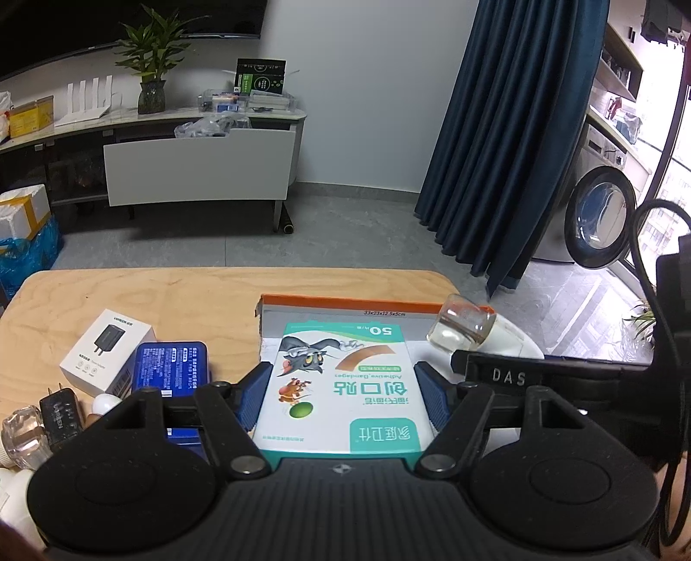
### Between the blue tin at (x=173, y=363) and the flat bandage box at (x=341, y=389), which is further from where the shot was taken?
blue tin

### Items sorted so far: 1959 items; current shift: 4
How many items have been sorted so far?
So far, 1959 items have been sorted.

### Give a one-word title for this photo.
Packing

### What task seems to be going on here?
A box of bandages is being put into or taken out of an open box on a table.

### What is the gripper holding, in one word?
Bandages

